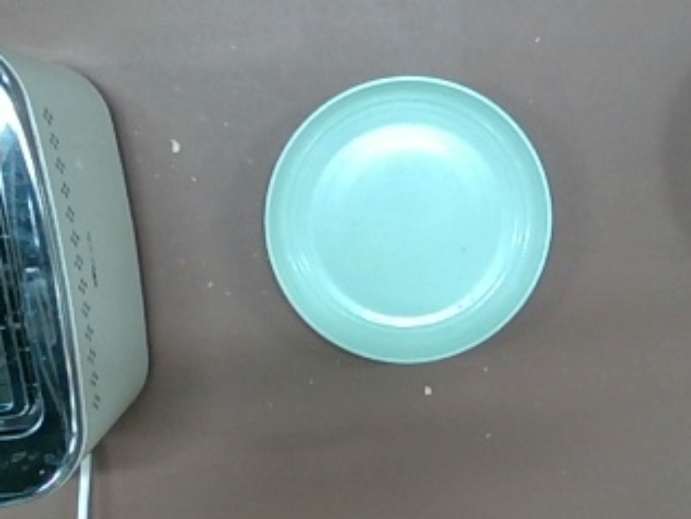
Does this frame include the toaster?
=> yes
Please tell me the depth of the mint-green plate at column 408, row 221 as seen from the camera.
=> 60.6cm, roughly.
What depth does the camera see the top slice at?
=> The camera can't see the top slice from here.
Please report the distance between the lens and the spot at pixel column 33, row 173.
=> It's 42.6cm away.
